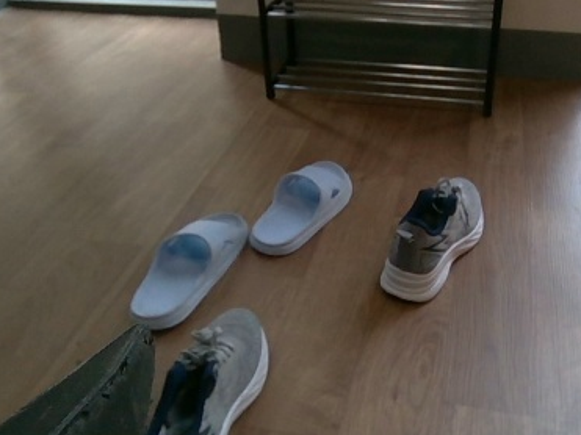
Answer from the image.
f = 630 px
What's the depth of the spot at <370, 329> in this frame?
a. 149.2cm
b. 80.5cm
b.
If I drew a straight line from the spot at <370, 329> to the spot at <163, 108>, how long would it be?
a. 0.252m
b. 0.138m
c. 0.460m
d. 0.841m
d.
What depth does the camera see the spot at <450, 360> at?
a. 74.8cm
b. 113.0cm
a.
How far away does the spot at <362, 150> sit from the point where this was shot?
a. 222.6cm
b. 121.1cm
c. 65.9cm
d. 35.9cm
b.
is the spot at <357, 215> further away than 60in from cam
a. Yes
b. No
b.
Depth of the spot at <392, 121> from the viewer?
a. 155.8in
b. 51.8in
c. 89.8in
b.
